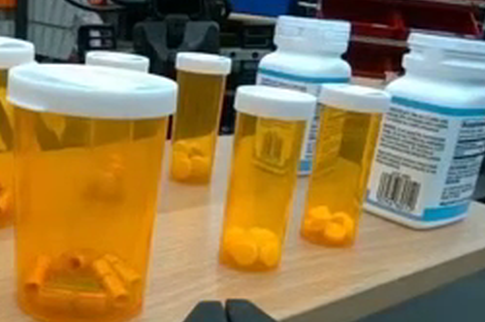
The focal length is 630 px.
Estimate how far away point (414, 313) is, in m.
0.538
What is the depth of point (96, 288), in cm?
17.1
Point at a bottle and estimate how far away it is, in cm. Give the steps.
Pixel: (443, 99)
Opposite edges: (416, 227), (453, 37)
Span in the image = sqrt((453 - 416)^2 + (227 - 37)^2) = 194 px
True span ≈ 8.3 cm
Depth = focal length * true span / span in the image = 630 * 8.3 / 194 = 27.0 cm
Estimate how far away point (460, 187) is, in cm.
28.4
